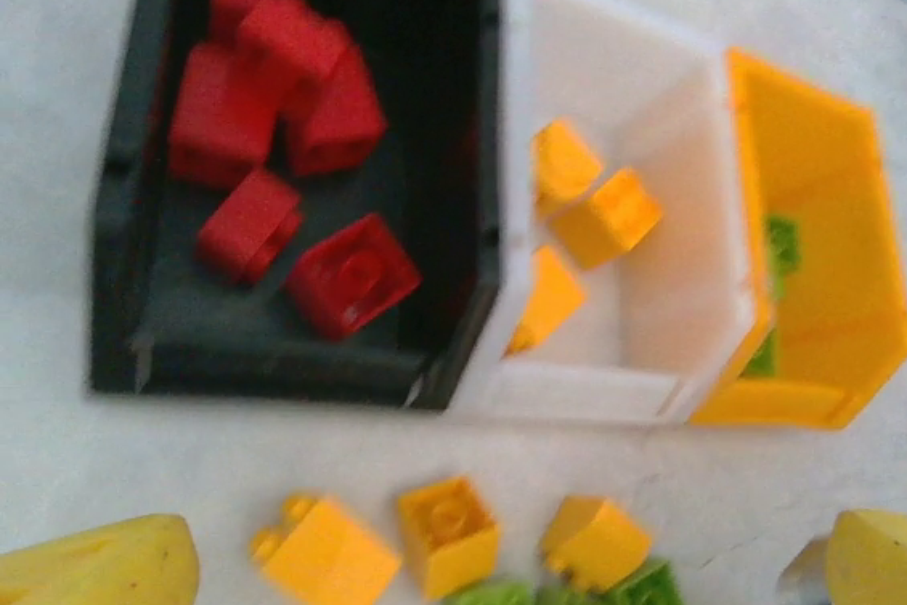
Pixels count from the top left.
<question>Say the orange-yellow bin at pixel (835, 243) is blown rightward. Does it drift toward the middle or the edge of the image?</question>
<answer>the edge</answer>
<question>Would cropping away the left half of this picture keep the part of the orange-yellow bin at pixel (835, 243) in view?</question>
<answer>yes</answer>
